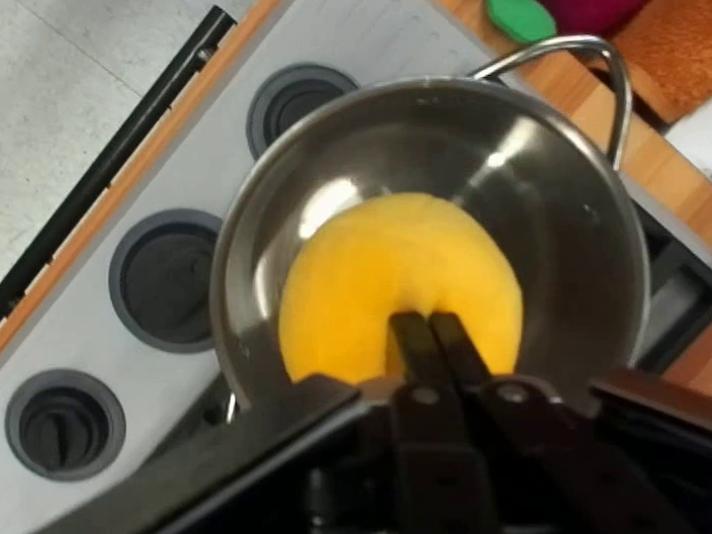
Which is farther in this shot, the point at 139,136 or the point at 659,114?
the point at 139,136

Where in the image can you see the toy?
(369, 272)

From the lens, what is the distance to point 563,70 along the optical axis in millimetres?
303

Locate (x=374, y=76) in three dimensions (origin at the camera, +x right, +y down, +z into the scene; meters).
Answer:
(0.007, -0.073, 0.290)

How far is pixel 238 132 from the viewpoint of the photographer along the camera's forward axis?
288 millimetres

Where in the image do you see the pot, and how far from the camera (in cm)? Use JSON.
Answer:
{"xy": [571, 200], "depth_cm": 21.5}

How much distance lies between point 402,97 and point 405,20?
8.6 centimetres

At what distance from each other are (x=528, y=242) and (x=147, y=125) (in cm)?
20.6

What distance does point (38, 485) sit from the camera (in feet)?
1.002

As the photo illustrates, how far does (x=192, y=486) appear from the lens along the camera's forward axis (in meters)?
0.097

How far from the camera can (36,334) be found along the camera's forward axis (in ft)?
0.975

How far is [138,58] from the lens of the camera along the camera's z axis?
0.808 m

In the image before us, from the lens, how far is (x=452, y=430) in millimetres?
111

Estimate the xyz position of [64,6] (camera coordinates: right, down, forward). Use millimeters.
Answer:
(-316, -282, 797)

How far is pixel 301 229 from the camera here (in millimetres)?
227

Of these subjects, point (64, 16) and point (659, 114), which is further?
point (64, 16)

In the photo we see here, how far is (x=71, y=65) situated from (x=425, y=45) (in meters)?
0.634

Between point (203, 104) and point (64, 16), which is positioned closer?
point (203, 104)

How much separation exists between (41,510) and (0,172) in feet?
2.009
